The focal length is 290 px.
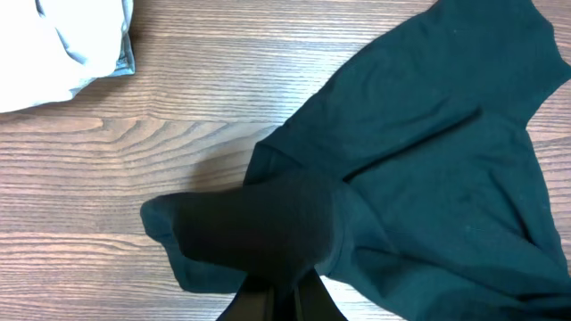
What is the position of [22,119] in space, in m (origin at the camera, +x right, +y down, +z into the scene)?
(-0.277, -0.045, 0.301)

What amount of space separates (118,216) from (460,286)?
377 mm

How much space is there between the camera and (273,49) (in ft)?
1.026

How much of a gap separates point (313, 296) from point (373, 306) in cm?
30.3

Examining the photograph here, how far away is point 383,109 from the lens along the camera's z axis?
1.033 feet

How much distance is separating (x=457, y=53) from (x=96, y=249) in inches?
17.39

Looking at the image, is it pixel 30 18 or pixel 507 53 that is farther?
pixel 507 53

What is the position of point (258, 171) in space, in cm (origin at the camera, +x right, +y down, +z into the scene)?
(-3.0, 1.1, 31.1)

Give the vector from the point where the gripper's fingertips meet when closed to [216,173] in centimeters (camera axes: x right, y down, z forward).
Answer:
(-7.5, -2.1, 21.6)

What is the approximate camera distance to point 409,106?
1.037ft

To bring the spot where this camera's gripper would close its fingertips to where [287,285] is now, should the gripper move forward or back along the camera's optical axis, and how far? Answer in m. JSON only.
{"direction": "back", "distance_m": 0.024}

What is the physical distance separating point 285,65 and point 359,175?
14.3cm

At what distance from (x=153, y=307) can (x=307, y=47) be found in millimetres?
327

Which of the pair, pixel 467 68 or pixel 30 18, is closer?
pixel 30 18

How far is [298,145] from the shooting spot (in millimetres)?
312

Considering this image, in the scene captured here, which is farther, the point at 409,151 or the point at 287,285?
the point at 409,151

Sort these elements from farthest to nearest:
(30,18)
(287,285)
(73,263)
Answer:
(73,263), (30,18), (287,285)

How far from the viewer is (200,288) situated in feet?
0.999

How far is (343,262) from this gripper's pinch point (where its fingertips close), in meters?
0.237

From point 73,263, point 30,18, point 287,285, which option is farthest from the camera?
point 73,263

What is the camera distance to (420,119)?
31.8 centimetres

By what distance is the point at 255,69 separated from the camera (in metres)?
0.312

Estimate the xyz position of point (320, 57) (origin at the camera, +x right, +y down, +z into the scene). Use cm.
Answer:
(3.7, -11.3, 31.5)

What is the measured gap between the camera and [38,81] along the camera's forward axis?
8.73 inches

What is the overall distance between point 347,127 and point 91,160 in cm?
27.5

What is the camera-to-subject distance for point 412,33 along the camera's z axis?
31.1 cm

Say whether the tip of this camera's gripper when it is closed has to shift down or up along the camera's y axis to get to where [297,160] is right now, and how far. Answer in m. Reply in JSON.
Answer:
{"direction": "up", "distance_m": 0.035}
